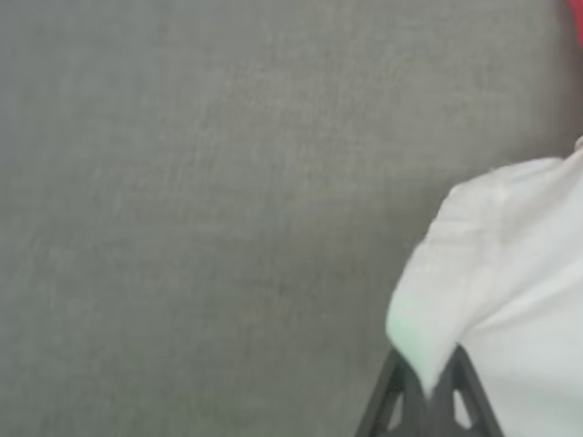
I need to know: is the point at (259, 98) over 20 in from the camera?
no

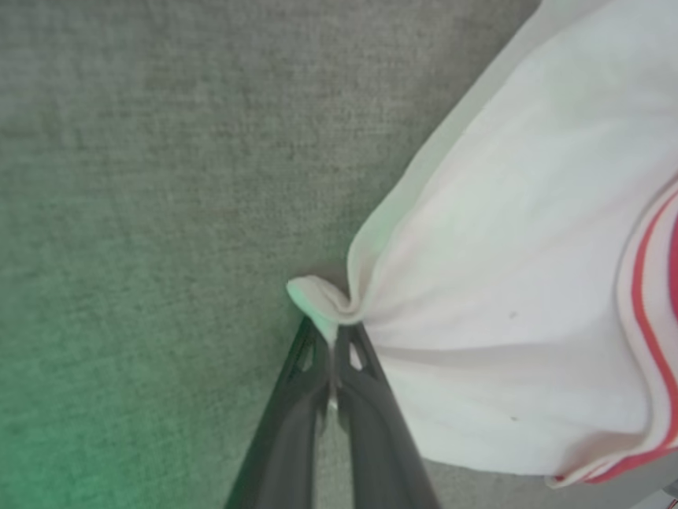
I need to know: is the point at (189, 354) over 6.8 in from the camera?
no

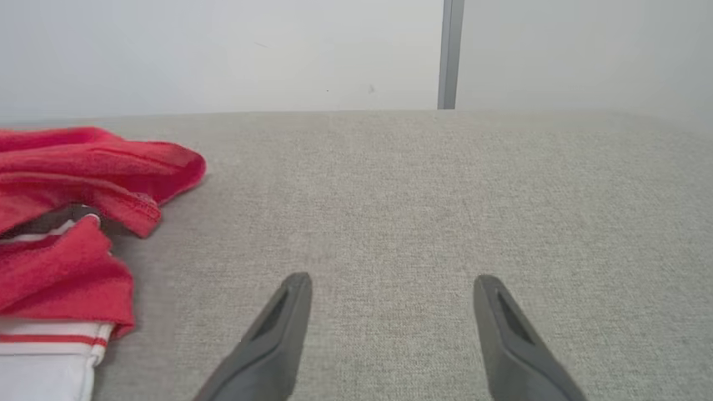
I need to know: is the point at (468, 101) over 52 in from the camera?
no

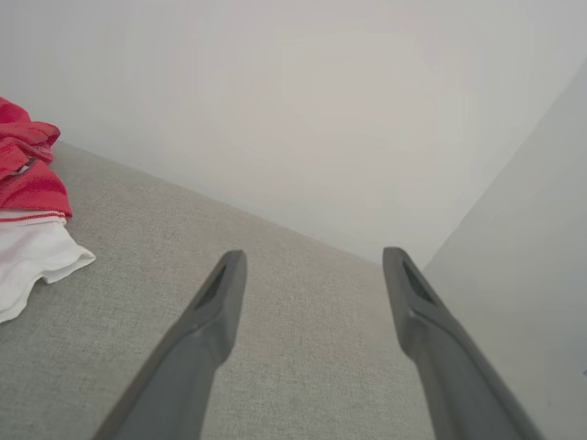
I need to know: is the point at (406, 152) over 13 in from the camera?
yes

